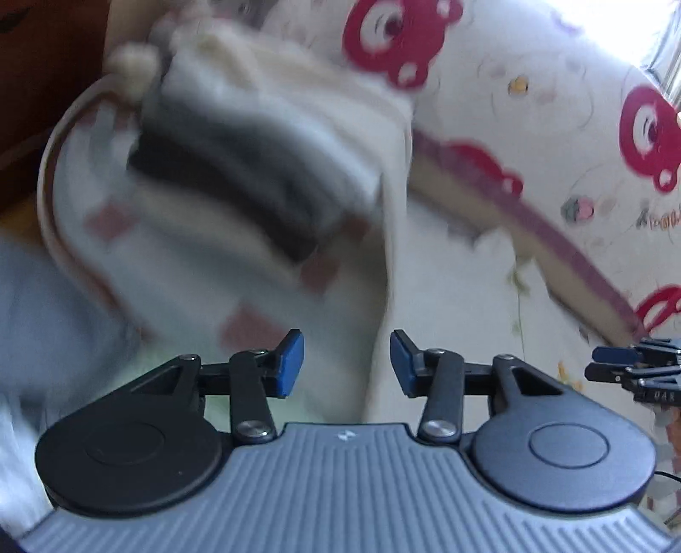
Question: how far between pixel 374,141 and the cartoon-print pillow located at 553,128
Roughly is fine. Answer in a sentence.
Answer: The segment joining pixel 374,141 and the cartoon-print pillow located at 553,128 has a length of 46 cm.

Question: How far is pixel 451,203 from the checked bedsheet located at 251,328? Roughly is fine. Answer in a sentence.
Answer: The 3D distance between pixel 451,203 and the checked bedsheet located at 251,328 comes to 53 cm.

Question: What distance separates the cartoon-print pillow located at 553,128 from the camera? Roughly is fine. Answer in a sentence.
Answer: The cartoon-print pillow located at 553,128 appears at a camera distance of 49 cm.

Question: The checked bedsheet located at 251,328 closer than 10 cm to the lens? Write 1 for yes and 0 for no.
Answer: 0

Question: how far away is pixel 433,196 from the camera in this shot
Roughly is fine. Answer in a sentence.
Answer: The photo places pixel 433,196 at a depth of 68 cm.

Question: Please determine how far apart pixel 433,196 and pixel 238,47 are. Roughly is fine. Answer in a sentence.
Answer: In the real scene, pixel 433,196 and pixel 238,47 are separated by 53 cm, point to point.

